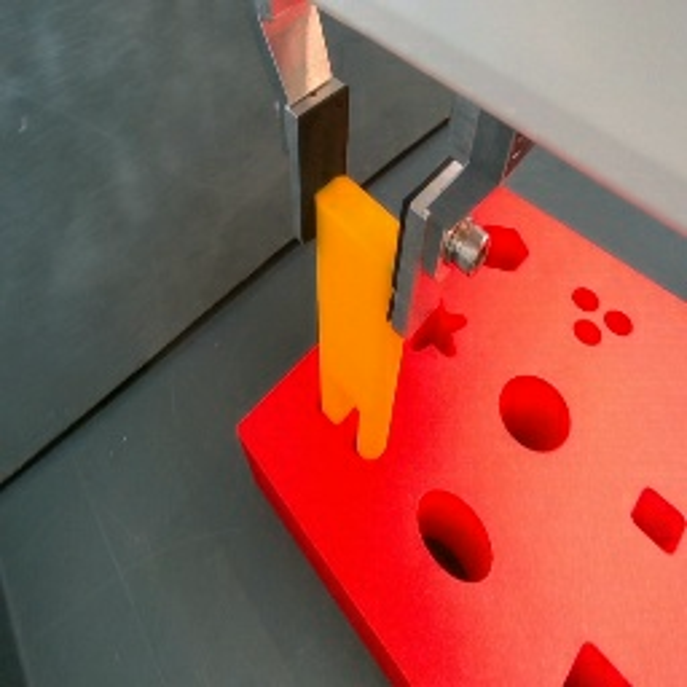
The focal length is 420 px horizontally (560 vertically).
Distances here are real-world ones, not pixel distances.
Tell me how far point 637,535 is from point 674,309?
0.116m

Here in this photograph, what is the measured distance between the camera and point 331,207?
144 mm

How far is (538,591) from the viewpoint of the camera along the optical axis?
177 mm

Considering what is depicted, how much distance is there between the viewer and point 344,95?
137mm

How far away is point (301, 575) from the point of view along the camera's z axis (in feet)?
0.766

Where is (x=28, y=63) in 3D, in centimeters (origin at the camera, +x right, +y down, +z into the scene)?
(-18.9, -13.1, 25.6)

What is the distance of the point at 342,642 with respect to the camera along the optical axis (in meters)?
0.216

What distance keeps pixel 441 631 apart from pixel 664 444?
0.133 meters

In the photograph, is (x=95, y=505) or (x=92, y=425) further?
(x=92, y=425)

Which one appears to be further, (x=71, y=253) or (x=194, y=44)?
(x=194, y=44)

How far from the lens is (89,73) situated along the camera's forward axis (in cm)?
27.1

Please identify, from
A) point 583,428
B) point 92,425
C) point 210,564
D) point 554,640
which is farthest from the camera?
point 92,425

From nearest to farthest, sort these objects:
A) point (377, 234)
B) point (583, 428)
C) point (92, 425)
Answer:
point (377, 234) < point (583, 428) < point (92, 425)

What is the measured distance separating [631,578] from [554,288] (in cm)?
12.8

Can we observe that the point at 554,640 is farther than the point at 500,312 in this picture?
No

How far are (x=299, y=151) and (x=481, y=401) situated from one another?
0.143 meters

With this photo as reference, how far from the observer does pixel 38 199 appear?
0.262 meters

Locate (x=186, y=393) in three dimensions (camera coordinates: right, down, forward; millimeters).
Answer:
(-105, 25, 295)

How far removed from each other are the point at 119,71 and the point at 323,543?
26.3 cm

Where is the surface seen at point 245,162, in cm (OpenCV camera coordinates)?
(-6.9, -10.5, 32.0)

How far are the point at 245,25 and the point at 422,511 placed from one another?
288 millimetres

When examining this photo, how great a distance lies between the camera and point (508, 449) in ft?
0.684

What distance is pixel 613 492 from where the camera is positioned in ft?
0.641
